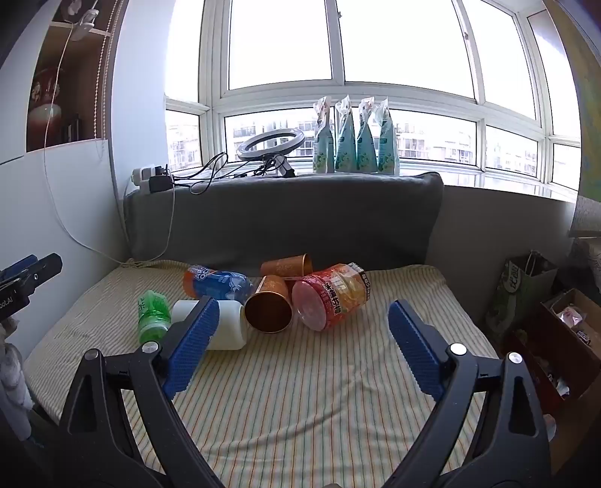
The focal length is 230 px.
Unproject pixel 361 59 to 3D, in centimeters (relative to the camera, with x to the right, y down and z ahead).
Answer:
(32.7, -97.6, 96.1)

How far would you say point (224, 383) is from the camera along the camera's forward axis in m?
0.234

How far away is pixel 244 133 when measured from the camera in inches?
47.06

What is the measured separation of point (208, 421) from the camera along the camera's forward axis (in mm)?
178

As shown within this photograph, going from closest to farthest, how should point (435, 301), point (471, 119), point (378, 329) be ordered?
point (378, 329) → point (435, 301) → point (471, 119)

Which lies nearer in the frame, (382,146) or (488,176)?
(382,146)

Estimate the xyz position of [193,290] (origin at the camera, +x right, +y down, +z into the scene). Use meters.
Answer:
(-0.193, 0.095, 0.374)

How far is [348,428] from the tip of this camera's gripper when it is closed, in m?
0.169

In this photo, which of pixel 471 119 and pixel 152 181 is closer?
pixel 152 181

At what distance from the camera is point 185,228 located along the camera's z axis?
518 millimetres

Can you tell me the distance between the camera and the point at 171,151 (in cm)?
91.5

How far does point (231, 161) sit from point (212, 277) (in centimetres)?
104.1

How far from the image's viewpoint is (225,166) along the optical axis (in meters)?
1.202

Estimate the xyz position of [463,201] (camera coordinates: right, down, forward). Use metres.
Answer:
(0.374, -0.084, 0.437)

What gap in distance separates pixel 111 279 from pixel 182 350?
1.986 feet

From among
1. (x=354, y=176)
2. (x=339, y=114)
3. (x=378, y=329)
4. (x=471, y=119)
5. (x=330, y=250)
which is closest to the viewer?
(x=378, y=329)

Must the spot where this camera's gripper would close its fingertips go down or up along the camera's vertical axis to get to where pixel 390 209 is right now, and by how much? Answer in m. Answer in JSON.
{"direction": "up", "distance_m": 0.097}

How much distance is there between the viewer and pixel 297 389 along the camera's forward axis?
0.747 ft

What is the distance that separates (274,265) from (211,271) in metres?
0.114

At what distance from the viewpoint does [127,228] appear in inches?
21.61

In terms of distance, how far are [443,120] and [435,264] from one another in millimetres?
1028

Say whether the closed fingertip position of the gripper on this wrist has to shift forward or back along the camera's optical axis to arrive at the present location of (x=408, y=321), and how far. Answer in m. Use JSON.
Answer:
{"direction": "back", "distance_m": 0.043}

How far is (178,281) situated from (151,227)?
7.71 inches

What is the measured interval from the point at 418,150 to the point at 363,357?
1219 millimetres

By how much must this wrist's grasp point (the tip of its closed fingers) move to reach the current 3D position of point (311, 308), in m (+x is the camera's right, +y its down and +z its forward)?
(0.012, 0.062, 0.181)

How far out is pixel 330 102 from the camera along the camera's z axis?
559 mm
